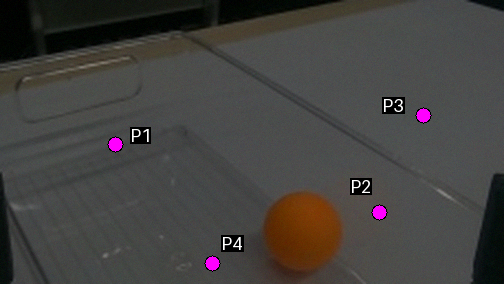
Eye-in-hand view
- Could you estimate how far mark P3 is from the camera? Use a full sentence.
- Mark P3 has a depth from the camera of 17.1 inches.
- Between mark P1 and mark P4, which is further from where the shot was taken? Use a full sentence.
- Of the two, mark P4 and mark P1, the farther is mark P1.
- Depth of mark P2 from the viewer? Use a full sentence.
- Mark P2 has a depth from the camera of 12.5 inches.
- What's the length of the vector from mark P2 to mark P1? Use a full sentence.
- Mark P2 and mark P1 sit about 7.6 inches from each other.
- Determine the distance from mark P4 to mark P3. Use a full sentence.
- Mark P4 and mark P3 sit about 10.2 inches from each other.
